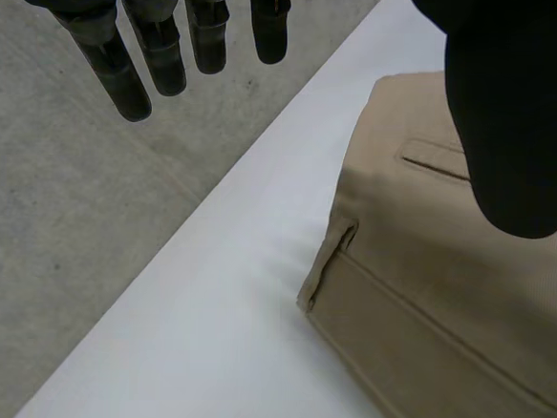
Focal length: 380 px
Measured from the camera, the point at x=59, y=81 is 52 cm away.
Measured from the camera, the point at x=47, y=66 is 51 cm away.
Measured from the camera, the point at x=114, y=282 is 59 cm away.
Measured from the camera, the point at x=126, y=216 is 59 cm away.
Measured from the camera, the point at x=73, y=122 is 53 cm away.
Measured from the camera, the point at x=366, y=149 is 22 cm away.
